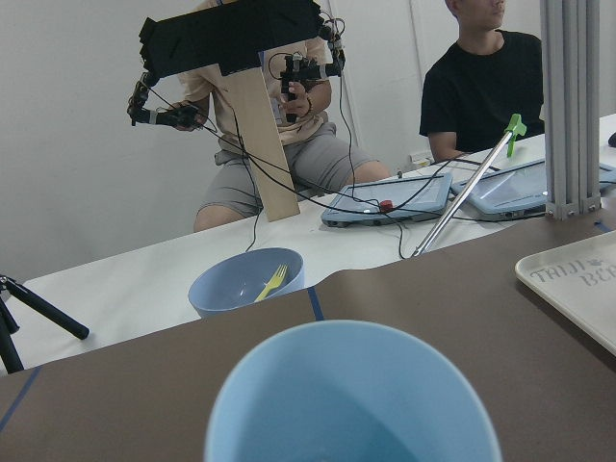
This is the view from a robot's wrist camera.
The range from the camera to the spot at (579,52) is 21.7 inches.
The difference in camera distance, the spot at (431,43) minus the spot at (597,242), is 72.6 inches.
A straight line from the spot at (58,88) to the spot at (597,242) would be 93.4 inches long.
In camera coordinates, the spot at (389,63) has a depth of 94.7 inches.
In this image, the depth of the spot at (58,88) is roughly 85.5 inches.
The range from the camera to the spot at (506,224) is 34.9 inches.
